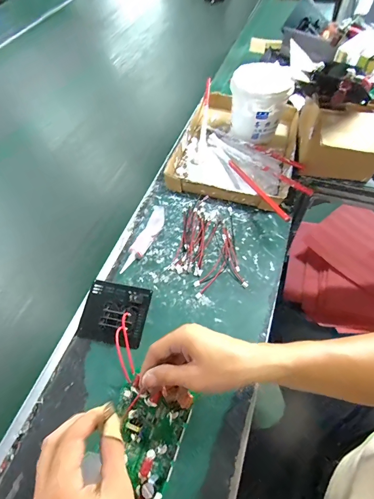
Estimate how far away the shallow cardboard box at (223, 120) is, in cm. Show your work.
Edges: (166, 163), (288, 188)
Physical size ≈ 27.9 cm
Size in pixels = √((288 − 166)² + (188 − 163)²) = 125 px
Focal length ≈ 280 px
Distance = focal length × physical size ÷ size in pixels = 280 × 27.9 ÷ 125 = 62.5 cm
